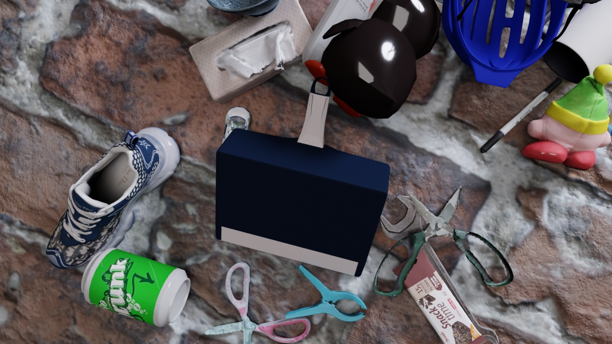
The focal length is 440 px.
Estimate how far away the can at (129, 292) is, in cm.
66.4
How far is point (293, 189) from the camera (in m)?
0.591
